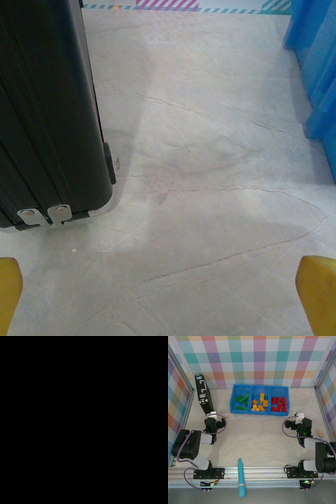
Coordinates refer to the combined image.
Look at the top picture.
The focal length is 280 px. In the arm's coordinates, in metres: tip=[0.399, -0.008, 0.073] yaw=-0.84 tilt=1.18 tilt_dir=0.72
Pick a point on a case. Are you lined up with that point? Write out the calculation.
Case: at (13, 105)
Where the gripper would land, going straight down: (154, 314)
Error right in the picture ≈ -0.048 m
Error up in the picture ≈ 0.041 m
Picture right, in the arm's axes = (cos(yaw), sin(yaw)) = (cos(-0.84), sin(-0.84)) = (0.667, -0.745)
Picture up, in the arm's axes = (-sin(yaw), cos(yaw)) = (0.745, 0.667)
Move = error right · picture right + error up · picture up = -0.048 · (0.667, -0.745) + 0.041 · (0.745, 0.667) = (-0.001, 0.063) m
Target = tip + move = (0.399, -0.008) + (-0.001, 0.063) = (0.398, 0.055) m
Length of the move = √((-0.001)² + 0.063²) = 0.063 m
Lined up (within 0.02 m)? 0.063 ≥ 0.02, so no
